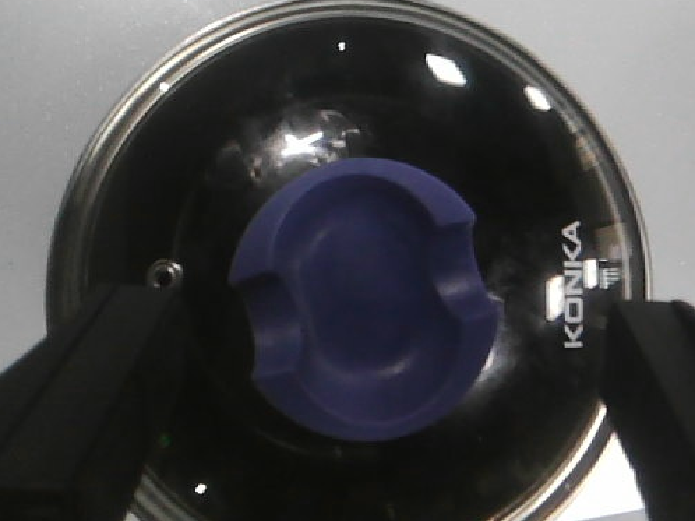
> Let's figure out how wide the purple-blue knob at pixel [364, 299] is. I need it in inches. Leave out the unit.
2.0
